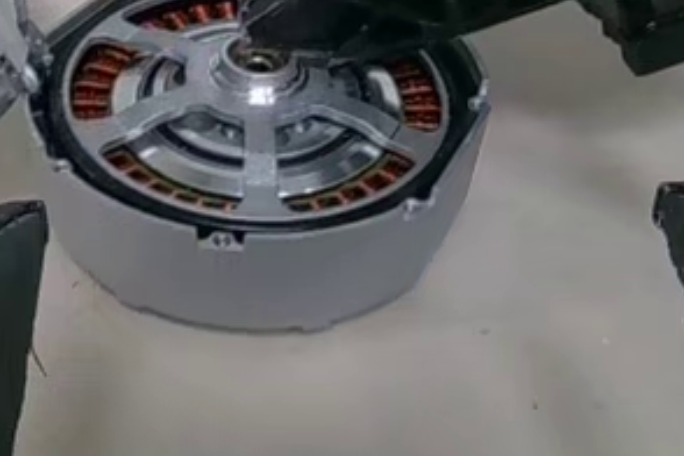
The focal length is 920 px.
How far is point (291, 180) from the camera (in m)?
0.16
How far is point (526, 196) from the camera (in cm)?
19.6
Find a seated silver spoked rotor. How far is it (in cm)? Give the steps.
Position in the image: (257, 119)
Edges: (41, 86), (456, 210)
Apparent size = √((456 - 41)² + (210 - 86)²) = 433 px
Actual size ≈ 8.0 cm
Distance = focal length × actual size / apparent size = 920 × 8.0 / 433 = 17.0 cm
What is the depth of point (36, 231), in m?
0.10
